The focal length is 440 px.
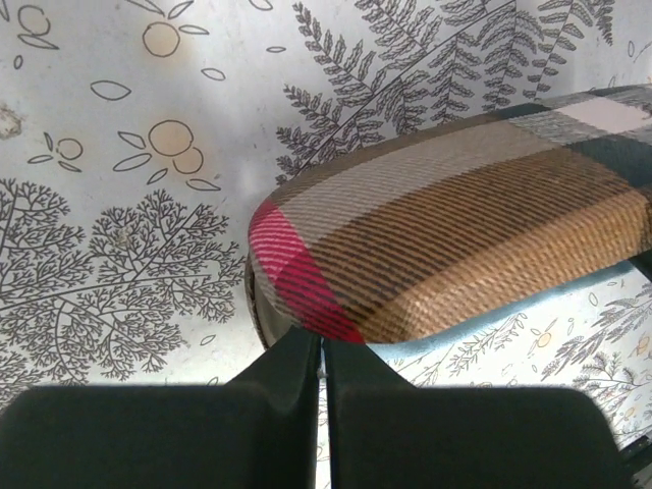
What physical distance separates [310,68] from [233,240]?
0.056m

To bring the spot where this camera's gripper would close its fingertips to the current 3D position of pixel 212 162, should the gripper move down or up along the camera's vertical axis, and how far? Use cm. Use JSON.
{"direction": "up", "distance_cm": 4.4}

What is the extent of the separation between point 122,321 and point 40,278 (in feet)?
0.084

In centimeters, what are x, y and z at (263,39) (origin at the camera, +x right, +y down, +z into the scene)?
(-1.7, -5.5, 11.7)

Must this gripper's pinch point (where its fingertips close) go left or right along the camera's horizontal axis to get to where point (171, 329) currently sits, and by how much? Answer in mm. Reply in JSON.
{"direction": "left", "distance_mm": 49}

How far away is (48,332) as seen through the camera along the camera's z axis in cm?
12.6

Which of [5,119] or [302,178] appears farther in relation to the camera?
[302,178]

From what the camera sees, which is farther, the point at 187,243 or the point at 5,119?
the point at 187,243

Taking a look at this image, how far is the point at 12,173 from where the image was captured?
0.352ft

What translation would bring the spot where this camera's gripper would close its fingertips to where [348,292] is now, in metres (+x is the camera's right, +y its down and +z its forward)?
(0.006, -0.010, -0.052)

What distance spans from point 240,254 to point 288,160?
3.3 cm

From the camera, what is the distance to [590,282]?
0.732ft

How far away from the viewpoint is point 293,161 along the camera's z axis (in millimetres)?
134

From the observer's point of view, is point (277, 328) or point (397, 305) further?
point (277, 328)

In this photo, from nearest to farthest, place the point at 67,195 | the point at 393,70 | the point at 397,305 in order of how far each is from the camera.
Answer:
the point at 397,305, the point at 67,195, the point at 393,70

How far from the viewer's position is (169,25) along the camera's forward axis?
0.108 m

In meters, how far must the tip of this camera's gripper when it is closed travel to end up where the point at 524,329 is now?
0.122

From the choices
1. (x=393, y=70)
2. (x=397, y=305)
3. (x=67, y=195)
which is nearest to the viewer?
(x=397, y=305)

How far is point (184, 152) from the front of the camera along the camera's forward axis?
0.121 metres

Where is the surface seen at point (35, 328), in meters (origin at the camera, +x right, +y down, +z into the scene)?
(-0.083, 0.024, 0.124)

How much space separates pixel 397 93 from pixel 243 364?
107mm

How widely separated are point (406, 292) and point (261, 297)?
67 mm

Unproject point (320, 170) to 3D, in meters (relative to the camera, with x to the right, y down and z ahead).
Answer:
(-0.002, -0.022, 0.131)

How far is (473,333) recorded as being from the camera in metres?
0.202

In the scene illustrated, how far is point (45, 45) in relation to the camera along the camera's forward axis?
0.328 feet

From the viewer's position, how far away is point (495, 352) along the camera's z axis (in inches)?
8.44

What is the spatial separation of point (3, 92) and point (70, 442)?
4.00 inches
